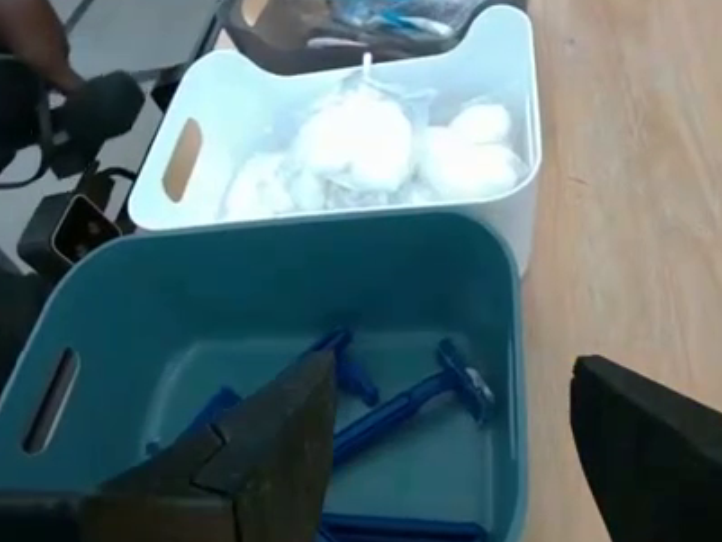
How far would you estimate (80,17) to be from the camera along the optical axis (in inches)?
100.50

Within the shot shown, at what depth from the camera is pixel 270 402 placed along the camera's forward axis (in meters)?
0.082

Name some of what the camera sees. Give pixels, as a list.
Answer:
- teal tray (263, 373)

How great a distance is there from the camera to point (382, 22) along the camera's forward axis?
0.418 m

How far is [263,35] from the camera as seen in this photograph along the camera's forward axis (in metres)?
0.402

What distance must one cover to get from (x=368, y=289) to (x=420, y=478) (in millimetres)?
88

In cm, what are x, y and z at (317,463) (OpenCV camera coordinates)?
(-0.6, 2.9, 8.8)

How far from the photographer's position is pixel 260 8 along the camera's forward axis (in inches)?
16.30

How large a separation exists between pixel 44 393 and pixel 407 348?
0.163 m

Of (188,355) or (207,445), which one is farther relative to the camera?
(188,355)

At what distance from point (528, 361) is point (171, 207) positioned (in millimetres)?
198

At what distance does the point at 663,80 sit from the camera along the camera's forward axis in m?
0.351

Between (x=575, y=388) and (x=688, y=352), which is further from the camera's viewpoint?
(x=688, y=352)

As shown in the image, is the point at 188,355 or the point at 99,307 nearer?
the point at 99,307

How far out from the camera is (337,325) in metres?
0.297

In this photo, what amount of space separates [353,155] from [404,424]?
0.436 ft

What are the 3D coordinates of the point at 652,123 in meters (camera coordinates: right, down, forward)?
(0.173, -0.087, 0.333)

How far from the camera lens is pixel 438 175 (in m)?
0.304
